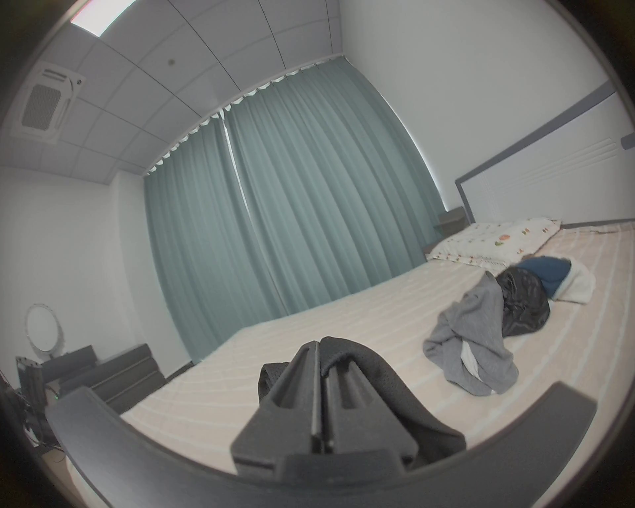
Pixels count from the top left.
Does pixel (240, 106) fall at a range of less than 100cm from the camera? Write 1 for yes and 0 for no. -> 0
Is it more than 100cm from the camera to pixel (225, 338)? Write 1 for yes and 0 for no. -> 1
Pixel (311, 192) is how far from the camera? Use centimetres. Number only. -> 143.6
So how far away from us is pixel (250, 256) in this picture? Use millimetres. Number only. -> 1525
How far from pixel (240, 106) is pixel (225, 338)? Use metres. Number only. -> 2.680
